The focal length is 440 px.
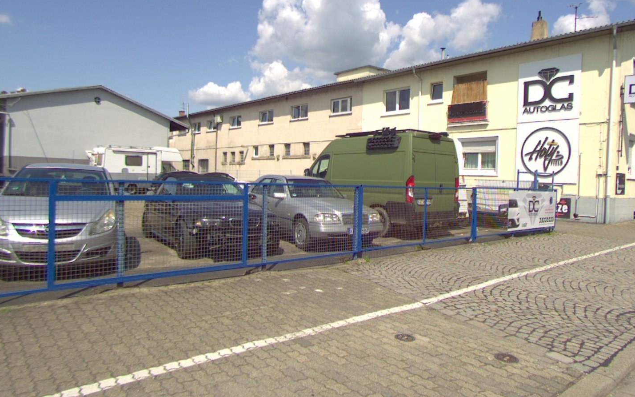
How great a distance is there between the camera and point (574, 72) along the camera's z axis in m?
17.8

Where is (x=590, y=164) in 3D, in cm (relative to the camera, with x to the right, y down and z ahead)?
(1075, -131, 1749)

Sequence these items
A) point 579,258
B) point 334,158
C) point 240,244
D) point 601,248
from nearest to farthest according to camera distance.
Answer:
1. point 240,244
2. point 579,258
3. point 601,248
4. point 334,158

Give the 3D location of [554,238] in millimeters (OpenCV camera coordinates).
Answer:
(6125, 1004, 11522)

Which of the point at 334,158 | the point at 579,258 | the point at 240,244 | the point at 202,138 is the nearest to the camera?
the point at 240,244

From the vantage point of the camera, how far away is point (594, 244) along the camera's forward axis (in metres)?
10.8

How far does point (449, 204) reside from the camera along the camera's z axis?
11.1 m

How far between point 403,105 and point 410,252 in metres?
21.4

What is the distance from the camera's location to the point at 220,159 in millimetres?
39644

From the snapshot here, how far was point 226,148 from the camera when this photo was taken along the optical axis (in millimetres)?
38837

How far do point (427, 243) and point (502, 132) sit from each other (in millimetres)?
12575

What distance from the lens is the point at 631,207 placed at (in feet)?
58.6

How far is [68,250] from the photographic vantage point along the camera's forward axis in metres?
5.55

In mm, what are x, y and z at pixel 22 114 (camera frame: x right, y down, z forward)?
(-19142, -5249, 28232)

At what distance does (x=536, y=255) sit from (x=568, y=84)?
12195mm

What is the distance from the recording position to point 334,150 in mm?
12198

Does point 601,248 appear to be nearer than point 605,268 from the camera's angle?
No

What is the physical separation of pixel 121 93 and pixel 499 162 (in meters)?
26.0

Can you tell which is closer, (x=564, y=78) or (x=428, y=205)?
(x=428, y=205)

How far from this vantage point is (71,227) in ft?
17.5

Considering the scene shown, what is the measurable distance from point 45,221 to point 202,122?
129 feet

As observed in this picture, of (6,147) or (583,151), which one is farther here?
(6,147)

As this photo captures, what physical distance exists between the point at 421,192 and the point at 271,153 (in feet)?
80.5
